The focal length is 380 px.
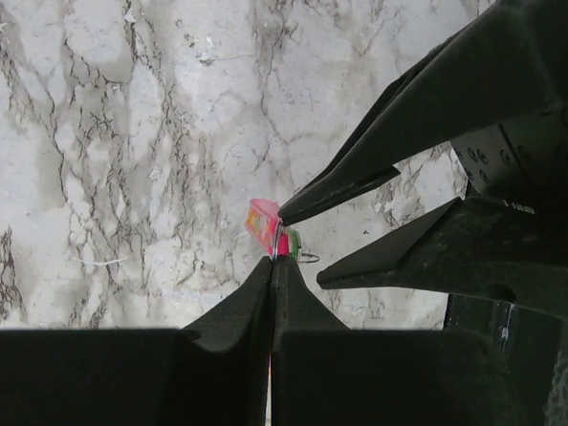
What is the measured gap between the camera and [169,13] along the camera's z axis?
0.300 meters

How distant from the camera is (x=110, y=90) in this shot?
0.296m

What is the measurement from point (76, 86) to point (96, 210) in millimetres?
97

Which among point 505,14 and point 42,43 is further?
point 42,43

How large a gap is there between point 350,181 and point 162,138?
0.721 ft

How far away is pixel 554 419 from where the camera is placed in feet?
1.199

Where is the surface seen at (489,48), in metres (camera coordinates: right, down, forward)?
(0.040, -0.032, 0.072)

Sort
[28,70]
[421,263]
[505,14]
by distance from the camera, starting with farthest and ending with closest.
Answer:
[28,70] → [421,263] → [505,14]

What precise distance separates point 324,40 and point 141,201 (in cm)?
20.3

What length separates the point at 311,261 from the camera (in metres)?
0.324

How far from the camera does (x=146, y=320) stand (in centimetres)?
30.7

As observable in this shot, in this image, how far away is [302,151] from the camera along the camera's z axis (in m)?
0.320

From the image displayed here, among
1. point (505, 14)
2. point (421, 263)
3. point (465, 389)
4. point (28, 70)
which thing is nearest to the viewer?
point (465, 389)

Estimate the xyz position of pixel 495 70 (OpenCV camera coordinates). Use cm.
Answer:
(4.2, -2.8, 7.3)

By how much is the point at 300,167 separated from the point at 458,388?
295mm

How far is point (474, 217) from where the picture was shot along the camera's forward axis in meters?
0.133

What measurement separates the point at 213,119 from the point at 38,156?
0.136 m

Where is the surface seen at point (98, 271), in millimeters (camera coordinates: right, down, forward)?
(-148, 47, 300)

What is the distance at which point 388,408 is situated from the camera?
0.029 m

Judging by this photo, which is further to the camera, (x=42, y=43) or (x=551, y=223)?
(x=42, y=43)

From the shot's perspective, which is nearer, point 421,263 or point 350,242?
point 421,263

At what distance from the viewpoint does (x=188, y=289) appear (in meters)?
0.311

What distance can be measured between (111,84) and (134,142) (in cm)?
4.8
